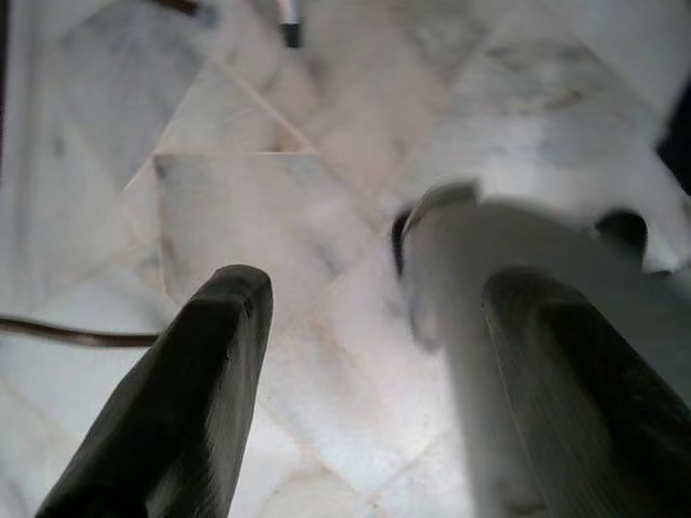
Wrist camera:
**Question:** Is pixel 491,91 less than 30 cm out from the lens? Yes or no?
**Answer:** no

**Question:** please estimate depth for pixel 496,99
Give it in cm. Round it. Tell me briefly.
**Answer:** Roughly 58 cm.

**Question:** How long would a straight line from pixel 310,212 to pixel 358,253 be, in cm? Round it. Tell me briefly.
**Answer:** Roughly 9 cm.

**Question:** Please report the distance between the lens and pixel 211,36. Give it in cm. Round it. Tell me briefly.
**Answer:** Estimated at 60 cm.

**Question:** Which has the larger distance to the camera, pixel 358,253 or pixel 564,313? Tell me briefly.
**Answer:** Pixel 358,253, it's more distant.

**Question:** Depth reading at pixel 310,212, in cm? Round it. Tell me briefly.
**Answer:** Pixel 310,212 sits about 61 cm away.

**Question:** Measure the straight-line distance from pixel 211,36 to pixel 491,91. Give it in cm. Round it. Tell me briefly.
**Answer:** Estimated: 39 cm.

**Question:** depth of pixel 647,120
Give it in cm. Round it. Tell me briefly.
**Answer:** I'd estimate 56 cm.

